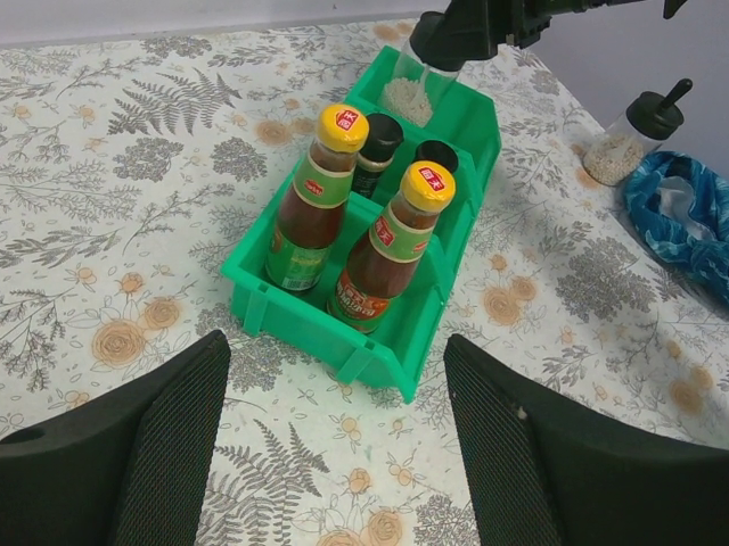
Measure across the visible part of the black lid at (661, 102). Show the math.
Real size ~ 5.5 cm
Edge pixels: (650, 91), (682, 123)
Apparent size = sqrt((682 - 650)**2 + (123 - 91)**2) = 45 px
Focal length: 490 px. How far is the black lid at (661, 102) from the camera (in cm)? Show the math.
Depth = focal length * real size / apparent size = 490 * 5.5 / 45 = 59.9 cm
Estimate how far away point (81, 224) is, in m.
0.435
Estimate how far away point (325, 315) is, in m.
0.363
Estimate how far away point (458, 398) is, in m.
0.133
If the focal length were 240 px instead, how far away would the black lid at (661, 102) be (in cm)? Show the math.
Depth = focal length * real size / apparent size = 240 * 5.5 / 45 = 29.3 cm
